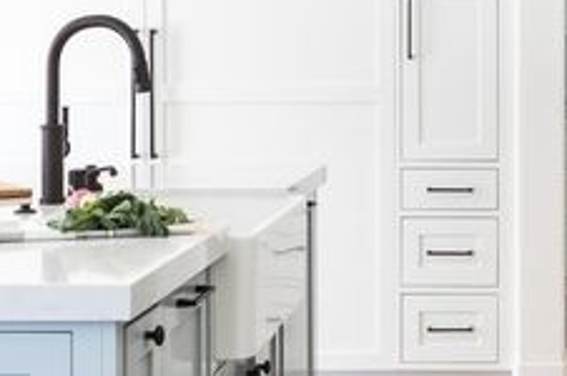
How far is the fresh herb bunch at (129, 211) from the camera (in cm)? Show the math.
Edge pixels: (48, 221), (191, 222)
Real size ~ 23.0 cm
Size in pixels = sqrt((191 - 48)**2 + (222 - 221)**2) = 143 px
Focal length ~ 1500 px
Distance from the camera = focal length * real size / size in pixels = 1500 * 23.0 / 143 = 241.3 cm
